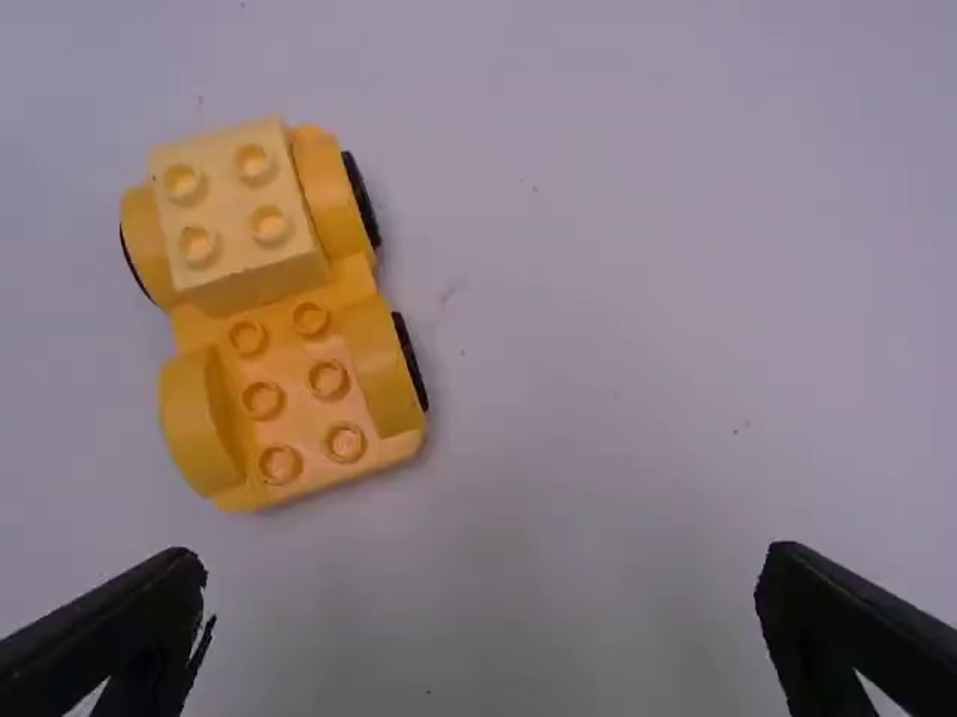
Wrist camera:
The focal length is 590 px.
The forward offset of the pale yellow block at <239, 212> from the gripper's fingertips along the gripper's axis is 6 cm.
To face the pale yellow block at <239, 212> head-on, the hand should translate 5 cm to the left and 5 cm up.
